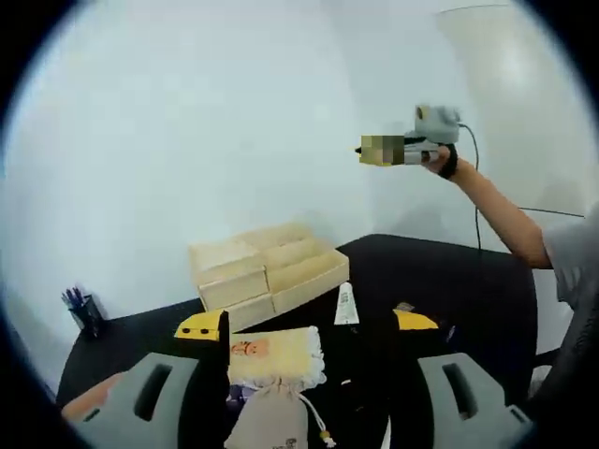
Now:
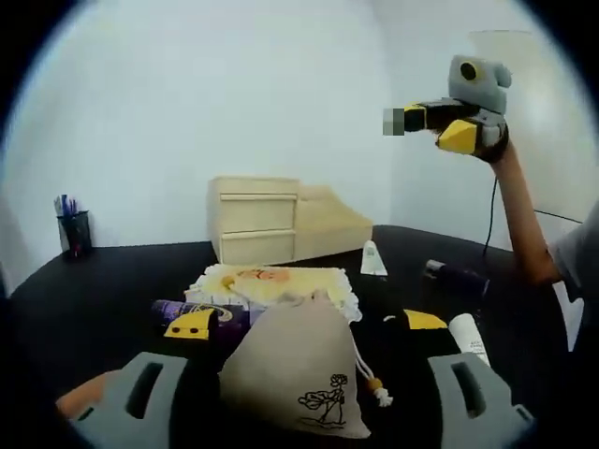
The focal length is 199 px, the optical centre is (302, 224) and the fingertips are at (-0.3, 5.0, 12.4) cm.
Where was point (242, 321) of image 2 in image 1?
[237, 398]
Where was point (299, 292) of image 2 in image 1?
[277, 366]
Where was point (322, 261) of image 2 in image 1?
[300, 314]
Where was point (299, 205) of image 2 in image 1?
[274, 257]
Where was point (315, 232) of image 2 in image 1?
[291, 286]
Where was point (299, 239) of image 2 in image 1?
[276, 298]
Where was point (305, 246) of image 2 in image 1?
[285, 299]
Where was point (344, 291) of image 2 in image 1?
[314, 358]
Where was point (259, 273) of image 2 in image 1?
[246, 347]
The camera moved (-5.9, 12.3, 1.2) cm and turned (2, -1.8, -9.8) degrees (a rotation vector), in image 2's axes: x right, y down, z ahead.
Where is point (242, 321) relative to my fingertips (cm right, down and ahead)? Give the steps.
Match in image 1: (237, 398)
Lens distortion: too large to triangulate
Depth ≈ 13.8 cm
Right of the camera ≈ -4.7 cm
Down from the camera ≈ 7.7 cm
Offset = (right, down, depth) − fingertips = (-4.7, 7.7, 13.8) − (-0.3, 5.0, 12.4) = (-4.4, 2.7, 1.4) cm
Between the fingers? no
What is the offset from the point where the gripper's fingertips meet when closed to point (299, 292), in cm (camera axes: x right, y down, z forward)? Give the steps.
Match in image 1: (277, 366)
Lens distortion: too large to triangulate
Depth ≈ 20.2 cm
Right of the camera ≈ -0.3 cm
Down from the camera ≈ 7.2 cm
Offset = (right, down, depth) − fingertips = (-0.3, 7.2, 20.2) − (-0.3, 5.0, 12.4) = (0.0, 2.2, 7.8) cm
Between the fingers? no
